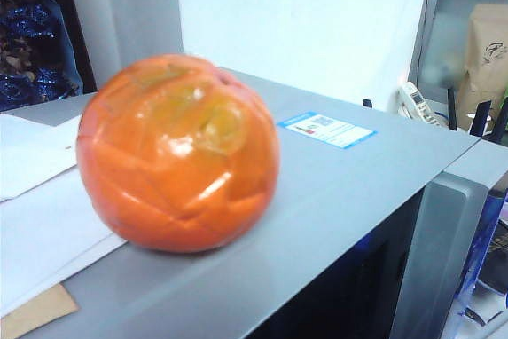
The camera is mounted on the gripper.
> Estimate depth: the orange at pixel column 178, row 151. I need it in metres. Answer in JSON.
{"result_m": 0.133}
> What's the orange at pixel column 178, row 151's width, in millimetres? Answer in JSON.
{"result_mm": 75}
